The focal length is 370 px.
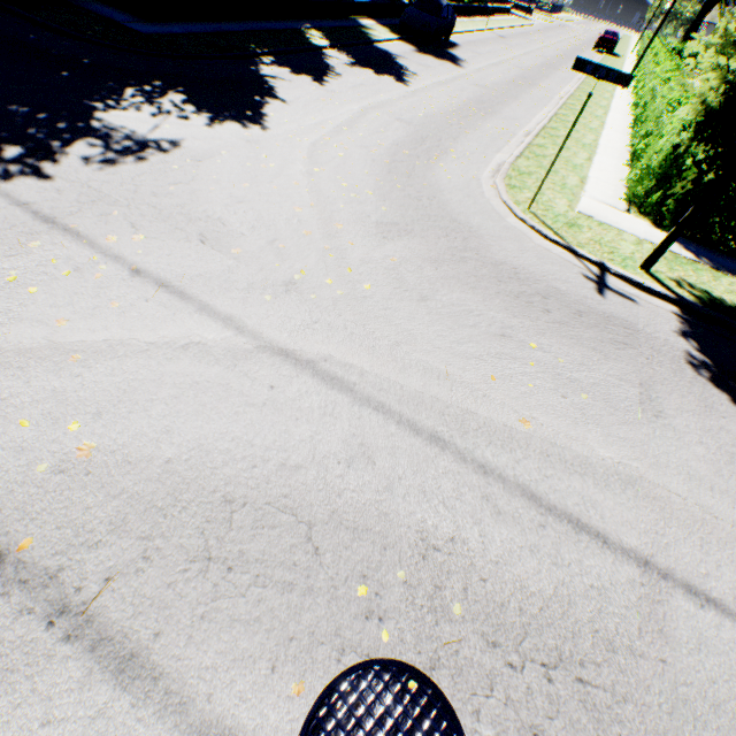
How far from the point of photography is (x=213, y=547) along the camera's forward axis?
2.83 m

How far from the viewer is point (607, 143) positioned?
1316 cm

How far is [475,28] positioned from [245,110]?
30.3m

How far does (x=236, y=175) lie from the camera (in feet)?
21.7

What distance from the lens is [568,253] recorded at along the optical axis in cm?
718

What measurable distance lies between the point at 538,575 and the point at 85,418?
422 cm

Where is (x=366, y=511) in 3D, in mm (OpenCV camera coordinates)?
(-15, 1258, 3234)

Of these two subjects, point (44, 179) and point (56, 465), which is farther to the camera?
point (44, 179)

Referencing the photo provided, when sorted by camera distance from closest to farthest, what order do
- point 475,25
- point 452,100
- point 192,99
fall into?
point 192,99, point 452,100, point 475,25

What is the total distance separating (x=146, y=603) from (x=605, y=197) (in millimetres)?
11911

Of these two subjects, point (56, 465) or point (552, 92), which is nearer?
point (56, 465)

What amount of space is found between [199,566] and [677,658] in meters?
3.87

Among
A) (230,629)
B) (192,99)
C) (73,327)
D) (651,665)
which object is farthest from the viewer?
(192,99)

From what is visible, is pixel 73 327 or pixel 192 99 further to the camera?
pixel 192 99

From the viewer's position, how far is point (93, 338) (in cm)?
383

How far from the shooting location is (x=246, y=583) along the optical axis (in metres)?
2.72

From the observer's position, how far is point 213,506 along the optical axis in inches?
119

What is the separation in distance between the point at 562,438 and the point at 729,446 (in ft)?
7.88

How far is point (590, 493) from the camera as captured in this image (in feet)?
12.5

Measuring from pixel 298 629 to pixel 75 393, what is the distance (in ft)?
9.36

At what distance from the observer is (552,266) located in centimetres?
672

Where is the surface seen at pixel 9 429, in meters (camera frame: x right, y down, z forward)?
(-3.01, 0.52, 3.09)

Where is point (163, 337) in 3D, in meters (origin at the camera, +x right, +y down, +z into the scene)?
(-2.22, -0.33, 4.01)
